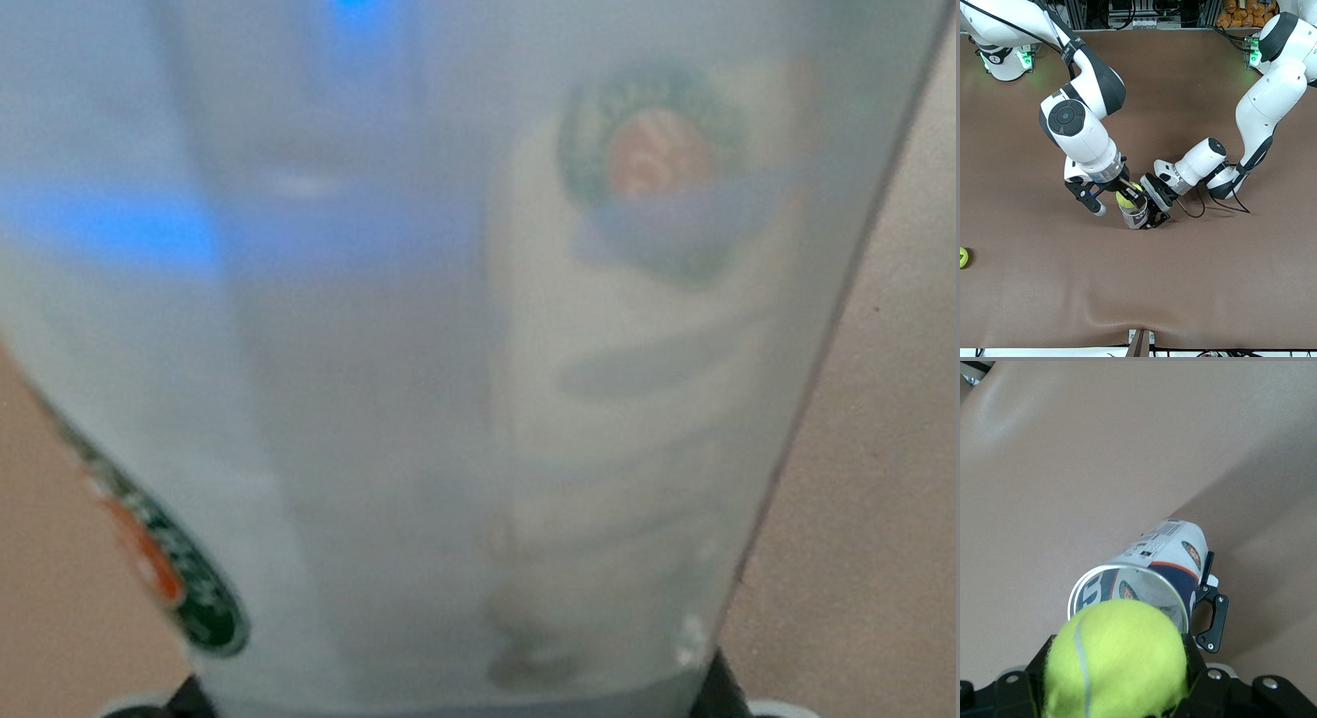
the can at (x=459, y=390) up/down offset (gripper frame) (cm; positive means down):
-6.9
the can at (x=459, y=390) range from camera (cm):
7.4
